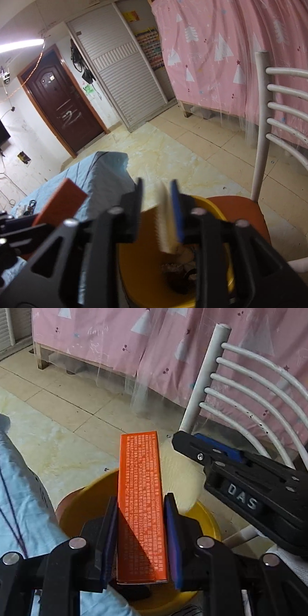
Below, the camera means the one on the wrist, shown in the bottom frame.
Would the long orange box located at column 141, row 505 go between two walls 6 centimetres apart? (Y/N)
Y
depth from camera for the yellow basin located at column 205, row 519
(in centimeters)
32.7 centimetres.
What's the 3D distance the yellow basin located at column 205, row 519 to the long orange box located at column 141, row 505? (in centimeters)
Just about 25.4 centimetres.
